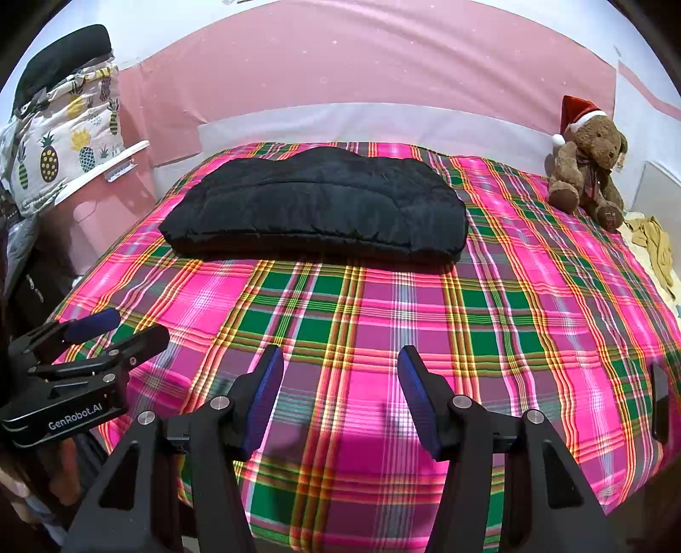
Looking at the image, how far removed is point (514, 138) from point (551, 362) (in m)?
0.826

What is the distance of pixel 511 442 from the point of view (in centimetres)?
6.1

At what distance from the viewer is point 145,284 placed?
1.135ft

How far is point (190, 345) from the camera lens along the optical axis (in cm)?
27.1

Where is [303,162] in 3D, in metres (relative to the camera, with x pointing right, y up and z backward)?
(-0.064, 0.220, -0.430)

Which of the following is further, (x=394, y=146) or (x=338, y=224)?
(x=394, y=146)

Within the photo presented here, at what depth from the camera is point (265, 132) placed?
84.1 cm

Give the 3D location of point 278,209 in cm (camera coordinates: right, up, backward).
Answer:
(-8.3, 10.6, -34.7)

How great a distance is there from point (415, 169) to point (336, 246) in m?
0.257

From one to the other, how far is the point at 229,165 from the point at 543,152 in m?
1.036

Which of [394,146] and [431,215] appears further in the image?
[394,146]

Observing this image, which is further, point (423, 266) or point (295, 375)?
point (423, 266)

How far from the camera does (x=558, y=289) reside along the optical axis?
1.095 feet

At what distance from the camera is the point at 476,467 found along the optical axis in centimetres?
4.9

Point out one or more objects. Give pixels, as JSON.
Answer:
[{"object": "Santa hat", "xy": [577, 110]}, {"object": "yellow cloth", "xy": [650, 242]}]

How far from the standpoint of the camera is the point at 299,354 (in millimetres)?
271

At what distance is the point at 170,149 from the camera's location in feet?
3.016

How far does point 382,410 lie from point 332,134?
886 mm
